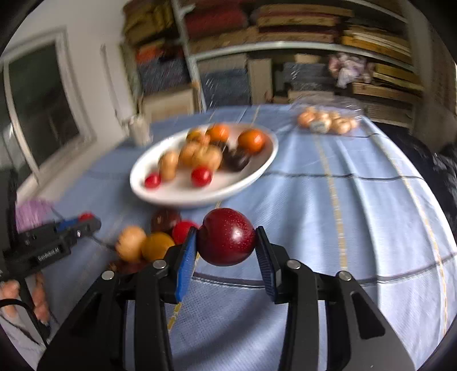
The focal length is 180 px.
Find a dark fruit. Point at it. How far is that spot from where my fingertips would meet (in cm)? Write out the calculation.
Where the fingertips would meet: pixel (227, 236), depth ~ 12.9 cm
Dark fruit: pixel (226, 237), depth ~ 9.8 cm
Ahead = object depth - fingertip depth = 9.8 - 12.9 = -3.1 cm
Right of the fingertips ~ -0.1 cm
Down from the fingertips ~ -0.8 cm
Distance = sqrt(ahead**2 + right**2 + down**2) = sqrt((-3.1)**2 + (-0.1)**2 + (-0.8)**2) = 3.2 cm
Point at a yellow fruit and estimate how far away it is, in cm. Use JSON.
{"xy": [154, 247], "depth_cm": 15.7}
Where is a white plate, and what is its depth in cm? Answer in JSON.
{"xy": [178, 192], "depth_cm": 25.7}
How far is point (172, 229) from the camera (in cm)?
19.0
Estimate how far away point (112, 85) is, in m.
1.11
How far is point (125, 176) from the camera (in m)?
0.36
